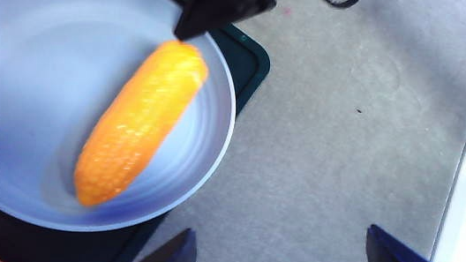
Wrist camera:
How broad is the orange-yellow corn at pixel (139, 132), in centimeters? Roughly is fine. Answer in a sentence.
The estimated width of the orange-yellow corn at pixel (139, 132) is 5 cm.
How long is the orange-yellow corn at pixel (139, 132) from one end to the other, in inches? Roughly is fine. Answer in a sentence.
In the real world, the longest dimension of the orange-yellow corn at pixel (139, 132) is about 6 in.
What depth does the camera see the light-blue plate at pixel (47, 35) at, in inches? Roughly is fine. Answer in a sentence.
The distance between the lens and the light-blue plate at pixel (47, 35) is 13 in.
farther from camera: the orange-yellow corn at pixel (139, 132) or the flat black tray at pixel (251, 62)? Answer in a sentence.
Ranking the orange-yellow corn at pixel (139, 132) and the flat black tray at pixel (251, 62) by depth, the farther comes out as the flat black tray.
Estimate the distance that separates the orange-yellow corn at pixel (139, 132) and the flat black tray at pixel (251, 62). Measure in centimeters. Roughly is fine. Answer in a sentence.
The Euclidean distance from the orange-yellow corn at pixel (139, 132) to the flat black tray at pixel (251, 62) measures 15 cm.
